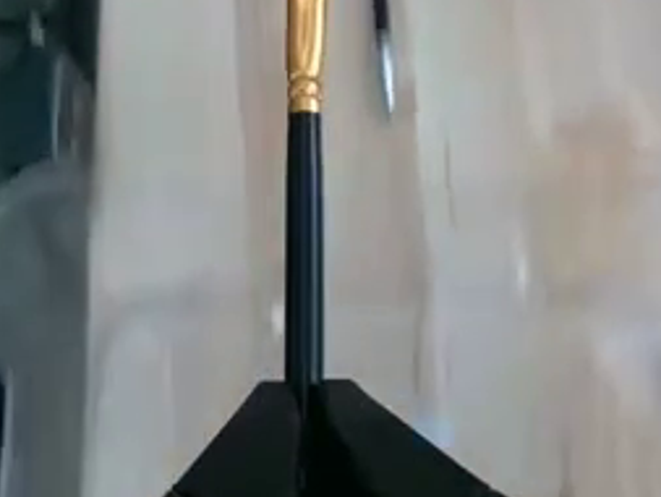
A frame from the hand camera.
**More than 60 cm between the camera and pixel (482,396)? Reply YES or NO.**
NO

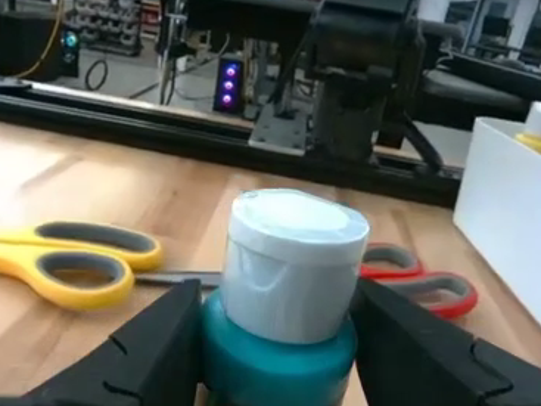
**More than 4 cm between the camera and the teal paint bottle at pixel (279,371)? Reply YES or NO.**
YES

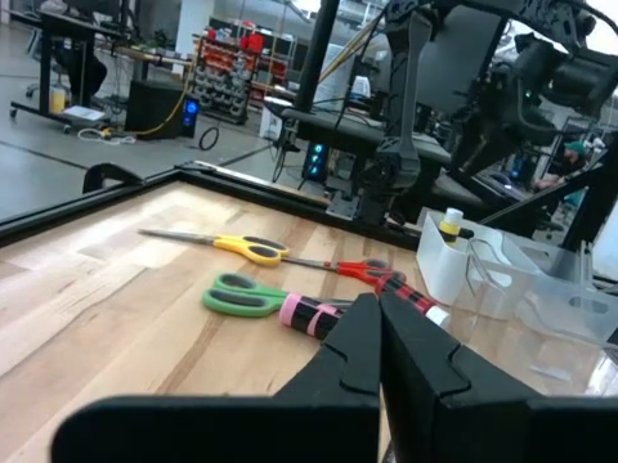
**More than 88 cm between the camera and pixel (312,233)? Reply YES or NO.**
NO

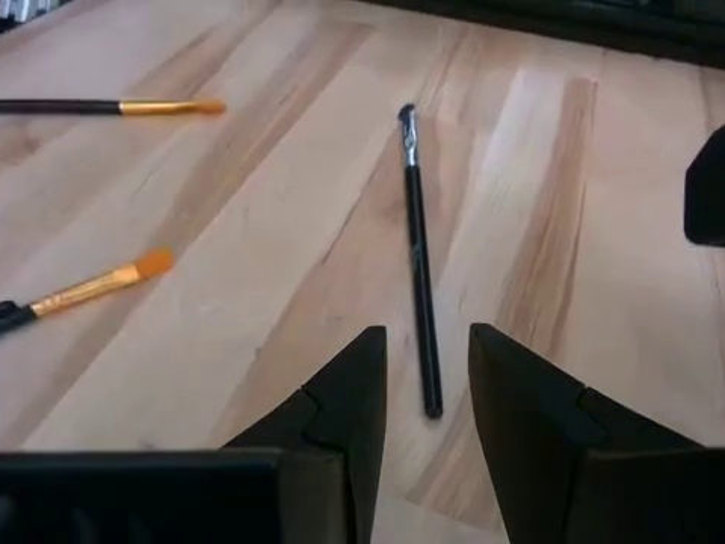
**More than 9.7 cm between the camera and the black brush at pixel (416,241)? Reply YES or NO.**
YES

